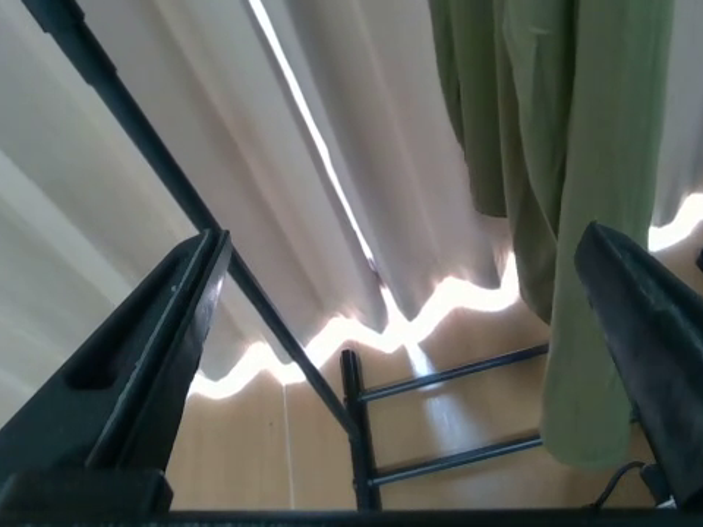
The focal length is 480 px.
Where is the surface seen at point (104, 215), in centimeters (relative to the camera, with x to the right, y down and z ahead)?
(-38.9, -7.5, 76.3)

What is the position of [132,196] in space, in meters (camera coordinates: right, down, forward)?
(-0.336, -0.103, 0.743)

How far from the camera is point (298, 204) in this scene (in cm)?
79.1

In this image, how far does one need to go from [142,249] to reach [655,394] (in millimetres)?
820

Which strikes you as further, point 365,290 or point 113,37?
point 365,290

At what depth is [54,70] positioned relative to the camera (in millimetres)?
610

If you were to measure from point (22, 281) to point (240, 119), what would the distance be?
0.50 meters

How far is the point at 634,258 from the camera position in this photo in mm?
143

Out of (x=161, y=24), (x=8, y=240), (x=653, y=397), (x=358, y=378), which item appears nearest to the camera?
(x=653, y=397)

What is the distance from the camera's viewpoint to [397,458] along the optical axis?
858mm

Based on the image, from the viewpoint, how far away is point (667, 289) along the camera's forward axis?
13.0 cm

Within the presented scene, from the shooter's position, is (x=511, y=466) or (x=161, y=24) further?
(x=511, y=466)

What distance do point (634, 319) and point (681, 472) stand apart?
4.1cm

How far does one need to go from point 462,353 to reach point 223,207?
0.53m

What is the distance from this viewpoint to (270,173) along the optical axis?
745mm

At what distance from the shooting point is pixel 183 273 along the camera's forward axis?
0.14m

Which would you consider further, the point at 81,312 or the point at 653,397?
the point at 81,312

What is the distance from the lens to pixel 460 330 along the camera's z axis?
0.98 metres

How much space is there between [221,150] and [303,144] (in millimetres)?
119

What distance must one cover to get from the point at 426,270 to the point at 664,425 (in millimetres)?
865

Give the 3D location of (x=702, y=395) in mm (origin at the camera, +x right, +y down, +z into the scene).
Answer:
(78, 30, 104)

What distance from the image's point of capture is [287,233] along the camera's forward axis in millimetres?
825

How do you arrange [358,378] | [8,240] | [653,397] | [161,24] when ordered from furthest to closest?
[358,378], [8,240], [161,24], [653,397]
